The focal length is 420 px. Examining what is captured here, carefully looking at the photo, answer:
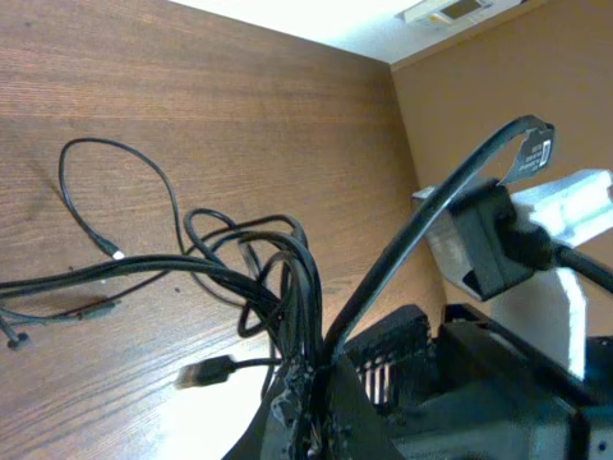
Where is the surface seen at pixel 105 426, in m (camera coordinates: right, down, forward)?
(-0.176, 0.172, 0.369)

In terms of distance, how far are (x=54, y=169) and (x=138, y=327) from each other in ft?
0.54

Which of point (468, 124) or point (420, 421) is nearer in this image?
point (420, 421)

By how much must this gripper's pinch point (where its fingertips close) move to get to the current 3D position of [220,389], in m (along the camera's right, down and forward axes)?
(-0.099, 0.143, 0.369)

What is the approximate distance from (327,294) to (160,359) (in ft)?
0.93

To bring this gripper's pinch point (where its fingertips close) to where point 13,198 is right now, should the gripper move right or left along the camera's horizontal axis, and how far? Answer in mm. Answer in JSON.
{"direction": "left", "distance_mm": 243}

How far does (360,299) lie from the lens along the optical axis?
4.04 inches

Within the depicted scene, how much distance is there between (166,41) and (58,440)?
41.9 centimetres

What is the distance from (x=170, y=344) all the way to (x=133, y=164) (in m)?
0.19

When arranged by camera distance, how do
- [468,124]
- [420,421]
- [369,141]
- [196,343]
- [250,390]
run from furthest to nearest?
[468,124]
[369,141]
[250,390]
[196,343]
[420,421]

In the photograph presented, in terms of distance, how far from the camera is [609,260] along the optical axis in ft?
2.54

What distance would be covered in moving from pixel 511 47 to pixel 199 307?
78.5 cm

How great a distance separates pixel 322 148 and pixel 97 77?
360mm

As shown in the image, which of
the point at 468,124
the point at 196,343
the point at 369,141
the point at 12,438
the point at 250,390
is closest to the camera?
the point at 12,438

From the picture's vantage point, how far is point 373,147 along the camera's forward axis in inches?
32.67

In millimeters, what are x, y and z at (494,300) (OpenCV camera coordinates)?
(76, 29, 164)

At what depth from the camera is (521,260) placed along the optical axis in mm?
139

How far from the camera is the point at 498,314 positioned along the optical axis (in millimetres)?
164

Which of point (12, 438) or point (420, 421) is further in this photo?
point (12, 438)

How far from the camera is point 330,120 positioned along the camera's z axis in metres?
0.73

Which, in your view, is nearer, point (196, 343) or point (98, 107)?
point (98, 107)

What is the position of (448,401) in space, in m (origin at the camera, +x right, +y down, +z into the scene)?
(0.045, 0.054, 0.129)

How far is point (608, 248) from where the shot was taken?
77.2 cm

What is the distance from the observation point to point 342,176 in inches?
28.53

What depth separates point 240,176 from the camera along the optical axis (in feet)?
1.78

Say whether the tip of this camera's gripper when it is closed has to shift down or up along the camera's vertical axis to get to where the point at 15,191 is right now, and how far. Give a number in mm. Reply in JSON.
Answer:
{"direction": "up", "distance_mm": 66}

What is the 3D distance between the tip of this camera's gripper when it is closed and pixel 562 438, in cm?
7.9
